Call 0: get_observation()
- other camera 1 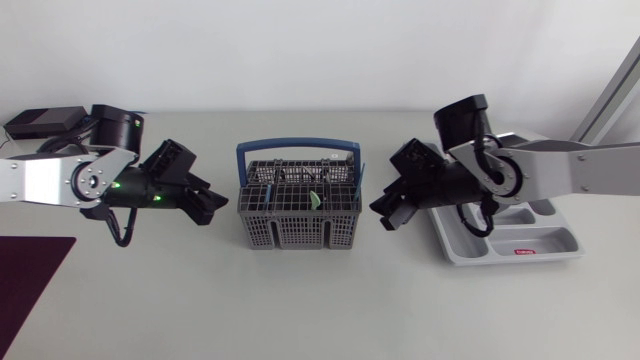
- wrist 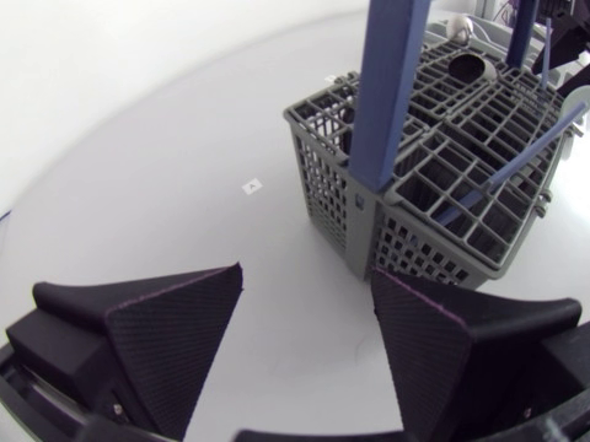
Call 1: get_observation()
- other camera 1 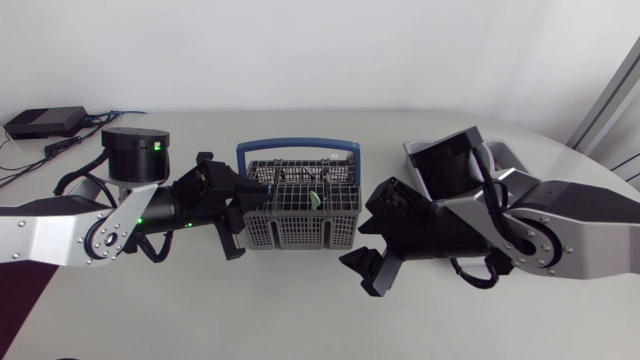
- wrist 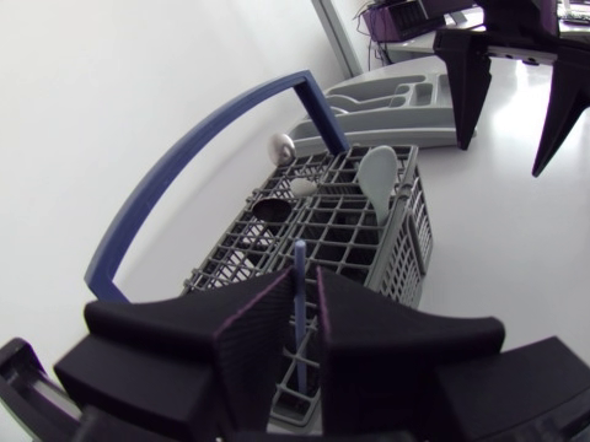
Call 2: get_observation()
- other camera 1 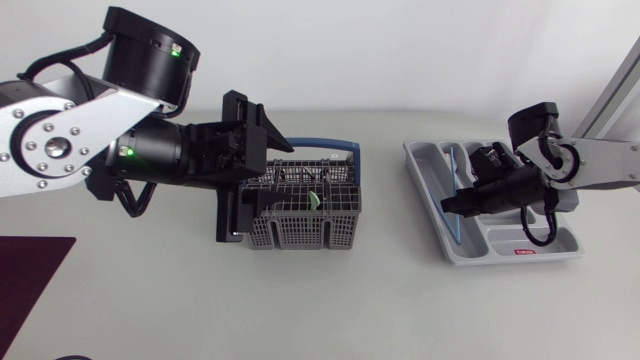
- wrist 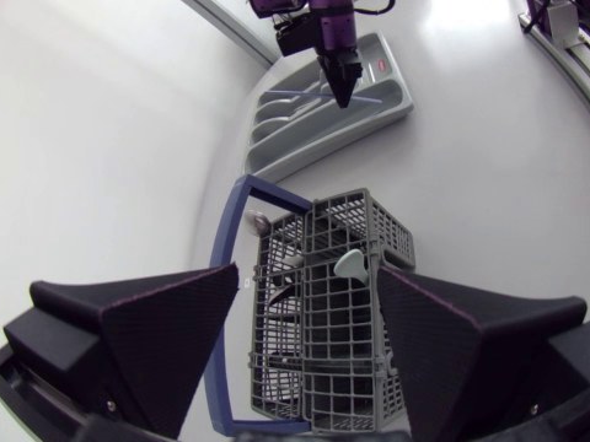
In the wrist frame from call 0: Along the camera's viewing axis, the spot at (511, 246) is 91 mm out.
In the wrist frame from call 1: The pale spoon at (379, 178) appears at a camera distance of 147 mm.
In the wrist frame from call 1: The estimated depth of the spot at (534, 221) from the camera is 216 mm.
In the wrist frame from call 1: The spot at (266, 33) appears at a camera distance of 865 mm.
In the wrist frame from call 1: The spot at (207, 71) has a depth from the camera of 704 mm.
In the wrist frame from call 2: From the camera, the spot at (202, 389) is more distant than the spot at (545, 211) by 293 mm.
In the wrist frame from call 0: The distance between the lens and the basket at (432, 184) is 113 mm.
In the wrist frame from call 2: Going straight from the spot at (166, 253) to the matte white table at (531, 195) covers 771 mm.
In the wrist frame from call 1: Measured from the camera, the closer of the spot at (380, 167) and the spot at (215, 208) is the spot at (380, 167).
